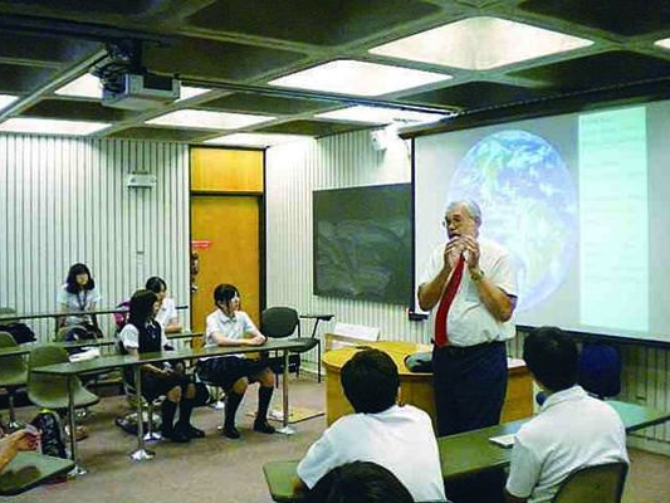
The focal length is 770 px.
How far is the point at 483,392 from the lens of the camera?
11.7 feet

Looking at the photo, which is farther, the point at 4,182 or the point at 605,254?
the point at 4,182

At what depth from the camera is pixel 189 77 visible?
479cm

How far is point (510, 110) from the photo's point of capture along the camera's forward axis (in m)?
5.62

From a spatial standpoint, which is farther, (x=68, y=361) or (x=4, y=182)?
(x=4, y=182)

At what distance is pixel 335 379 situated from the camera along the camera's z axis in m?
4.84

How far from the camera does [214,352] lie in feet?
17.4

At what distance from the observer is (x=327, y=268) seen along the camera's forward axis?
791cm

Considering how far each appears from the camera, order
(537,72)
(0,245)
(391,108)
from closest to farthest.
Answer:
(537,72) < (391,108) < (0,245)

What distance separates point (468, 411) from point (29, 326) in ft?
17.9

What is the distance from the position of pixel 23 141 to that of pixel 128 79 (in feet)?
13.3

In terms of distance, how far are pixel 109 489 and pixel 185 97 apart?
9.11 feet

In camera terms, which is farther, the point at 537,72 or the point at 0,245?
the point at 0,245

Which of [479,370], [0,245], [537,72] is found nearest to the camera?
[479,370]

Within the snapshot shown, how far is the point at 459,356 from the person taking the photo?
11.9ft

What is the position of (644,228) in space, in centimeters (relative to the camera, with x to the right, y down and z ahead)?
(195, -15, 487)

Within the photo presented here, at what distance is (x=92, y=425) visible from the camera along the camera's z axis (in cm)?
602

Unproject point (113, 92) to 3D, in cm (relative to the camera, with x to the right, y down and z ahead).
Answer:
(-122, -87, 424)

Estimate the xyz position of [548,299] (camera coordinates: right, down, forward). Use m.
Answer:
(1.51, 0.34, 5.45)

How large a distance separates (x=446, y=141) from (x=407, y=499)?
16.7 ft

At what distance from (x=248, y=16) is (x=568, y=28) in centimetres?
158

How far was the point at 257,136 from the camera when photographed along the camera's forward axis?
8029mm

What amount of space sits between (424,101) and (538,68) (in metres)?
1.18
